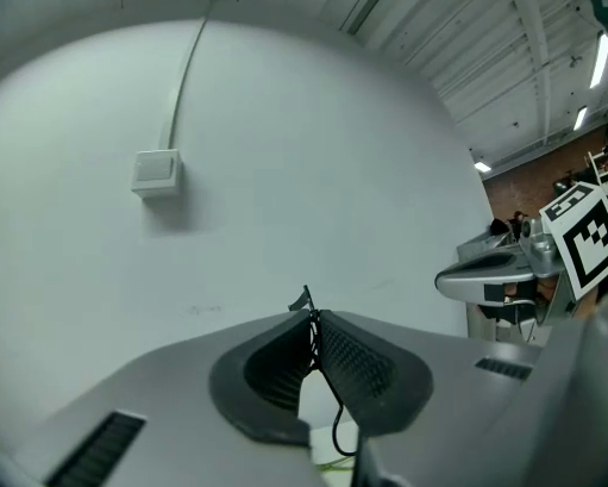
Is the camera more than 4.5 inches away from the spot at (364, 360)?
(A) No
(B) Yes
A
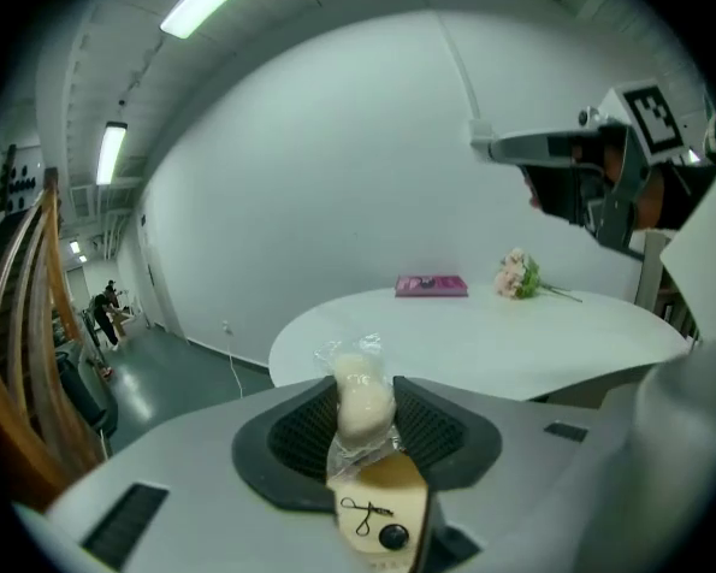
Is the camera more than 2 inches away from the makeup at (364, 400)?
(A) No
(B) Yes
B
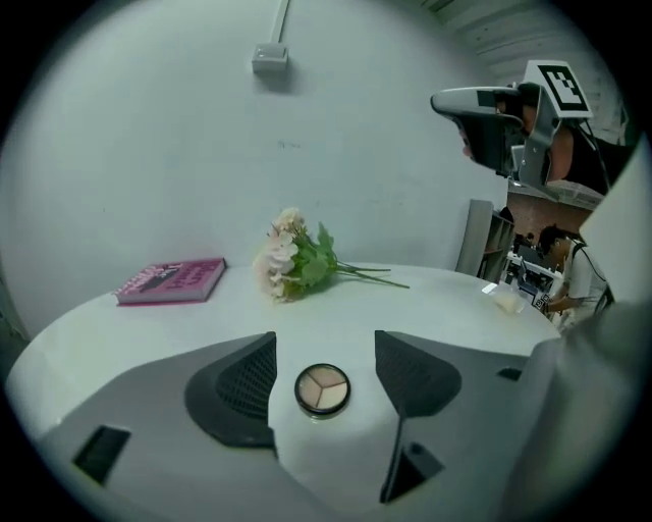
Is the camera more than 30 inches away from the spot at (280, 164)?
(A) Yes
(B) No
B
